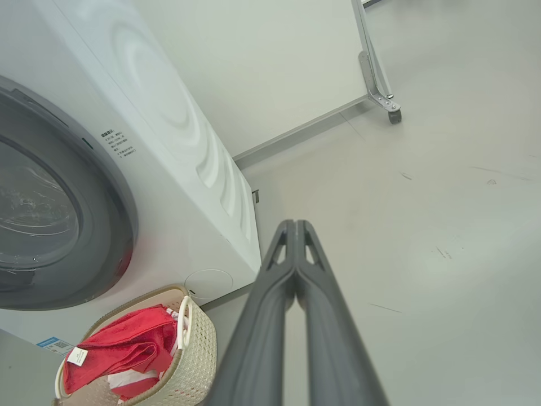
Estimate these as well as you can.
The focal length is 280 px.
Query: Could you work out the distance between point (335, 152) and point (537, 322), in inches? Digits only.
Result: 29
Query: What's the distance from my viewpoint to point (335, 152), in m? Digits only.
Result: 1.01
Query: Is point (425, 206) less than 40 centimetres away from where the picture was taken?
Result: no
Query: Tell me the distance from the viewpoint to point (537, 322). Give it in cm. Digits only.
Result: 38
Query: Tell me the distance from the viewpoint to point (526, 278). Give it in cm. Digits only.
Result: 43
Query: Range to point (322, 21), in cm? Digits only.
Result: 92
